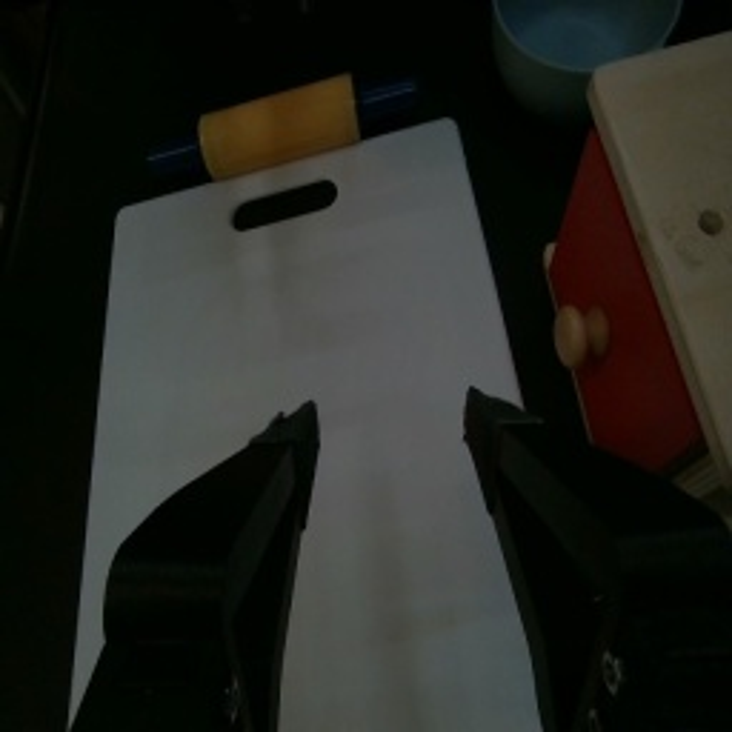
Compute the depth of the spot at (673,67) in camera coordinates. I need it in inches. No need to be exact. 7 in
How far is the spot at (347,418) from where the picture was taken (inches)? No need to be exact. 11 in
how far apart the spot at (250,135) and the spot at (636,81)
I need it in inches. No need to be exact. 9 in
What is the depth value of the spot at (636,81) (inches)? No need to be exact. 7 in
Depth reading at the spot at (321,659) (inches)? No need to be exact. 9 in
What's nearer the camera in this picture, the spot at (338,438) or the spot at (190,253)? the spot at (338,438)
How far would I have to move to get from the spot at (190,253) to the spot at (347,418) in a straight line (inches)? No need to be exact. 6 in
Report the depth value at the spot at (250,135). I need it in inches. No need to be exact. 12 in
